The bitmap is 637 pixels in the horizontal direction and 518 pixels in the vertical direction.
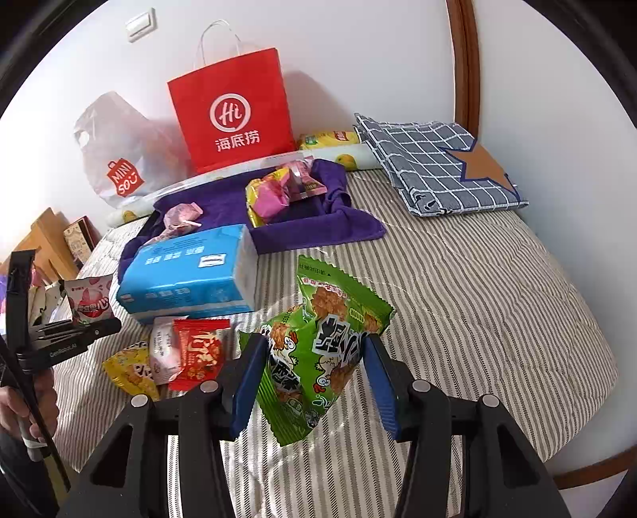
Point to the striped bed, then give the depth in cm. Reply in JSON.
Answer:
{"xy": [478, 319], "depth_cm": 20.0}

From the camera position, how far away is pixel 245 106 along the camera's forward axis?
1.234ft

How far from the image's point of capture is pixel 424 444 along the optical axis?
4.9cm

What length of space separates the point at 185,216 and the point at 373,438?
414mm

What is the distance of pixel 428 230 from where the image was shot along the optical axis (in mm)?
301

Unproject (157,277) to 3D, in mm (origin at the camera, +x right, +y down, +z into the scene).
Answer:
(-158, 0, 210)

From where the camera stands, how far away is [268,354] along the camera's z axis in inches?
4.36

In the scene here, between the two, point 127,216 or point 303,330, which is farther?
point 127,216

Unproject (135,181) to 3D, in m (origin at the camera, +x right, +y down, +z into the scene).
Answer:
(-0.400, -0.214, 0.410)

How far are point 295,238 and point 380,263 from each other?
10.4cm

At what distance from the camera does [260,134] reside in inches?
16.66

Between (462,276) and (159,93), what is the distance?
74.3 cm

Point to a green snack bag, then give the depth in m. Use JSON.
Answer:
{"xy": [323, 351], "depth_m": 0.099}

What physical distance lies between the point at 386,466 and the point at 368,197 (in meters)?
0.36

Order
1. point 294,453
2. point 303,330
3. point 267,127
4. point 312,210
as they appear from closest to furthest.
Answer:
1. point 303,330
2. point 294,453
3. point 312,210
4. point 267,127

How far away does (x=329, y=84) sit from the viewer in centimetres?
45.0

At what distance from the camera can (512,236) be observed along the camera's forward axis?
275 millimetres

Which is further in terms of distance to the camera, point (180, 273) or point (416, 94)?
point (416, 94)

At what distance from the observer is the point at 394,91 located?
46.0 cm
